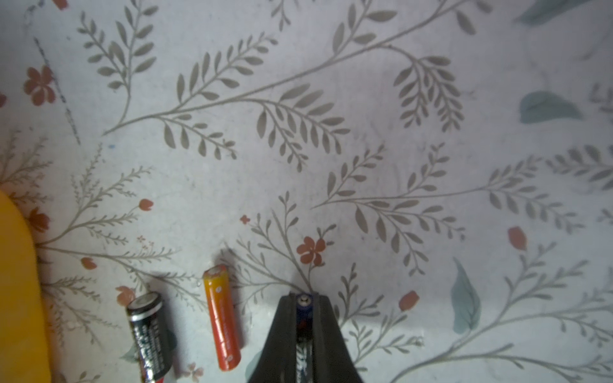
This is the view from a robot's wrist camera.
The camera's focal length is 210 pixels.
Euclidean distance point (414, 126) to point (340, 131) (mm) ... 30
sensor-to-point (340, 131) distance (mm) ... 90
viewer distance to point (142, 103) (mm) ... 95
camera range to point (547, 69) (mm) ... 80
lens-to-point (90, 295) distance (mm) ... 110
